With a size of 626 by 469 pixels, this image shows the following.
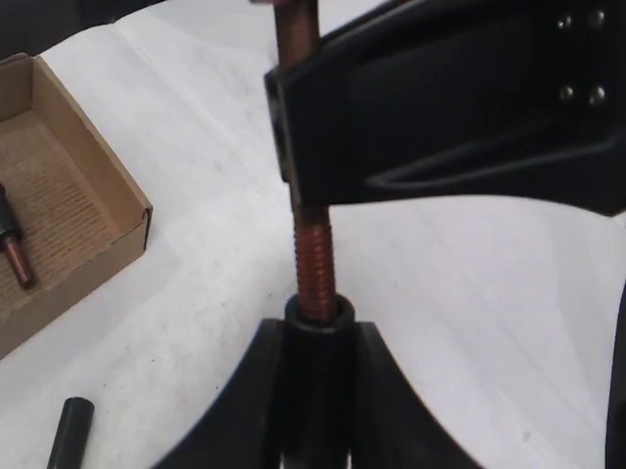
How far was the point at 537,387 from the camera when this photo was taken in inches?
13.90

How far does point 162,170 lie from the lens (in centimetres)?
36.3

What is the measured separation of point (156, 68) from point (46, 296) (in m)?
0.242

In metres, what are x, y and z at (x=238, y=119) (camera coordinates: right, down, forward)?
(-0.065, -0.082, 0.420)

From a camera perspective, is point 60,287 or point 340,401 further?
point 60,287

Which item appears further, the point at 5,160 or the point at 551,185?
the point at 5,160

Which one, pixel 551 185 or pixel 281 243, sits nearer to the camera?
pixel 551 185

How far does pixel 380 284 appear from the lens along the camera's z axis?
0.366 m

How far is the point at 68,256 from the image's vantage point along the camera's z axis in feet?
0.958

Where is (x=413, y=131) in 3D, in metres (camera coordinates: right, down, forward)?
(0.018, -0.015, 0.089)

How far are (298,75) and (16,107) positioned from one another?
1.075 ft

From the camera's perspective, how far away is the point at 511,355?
0.364 m

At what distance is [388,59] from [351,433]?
0.080 m

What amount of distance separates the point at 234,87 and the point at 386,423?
0.400m

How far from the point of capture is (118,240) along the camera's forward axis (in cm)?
27.2

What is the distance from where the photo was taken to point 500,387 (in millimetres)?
343

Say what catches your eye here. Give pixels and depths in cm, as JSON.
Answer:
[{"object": "cardboard box", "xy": [89, 137], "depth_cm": 30.8}, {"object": "smooth black cylindrical sleeve", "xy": [318, 392], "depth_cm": 10.3}]

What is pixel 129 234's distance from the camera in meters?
0.275
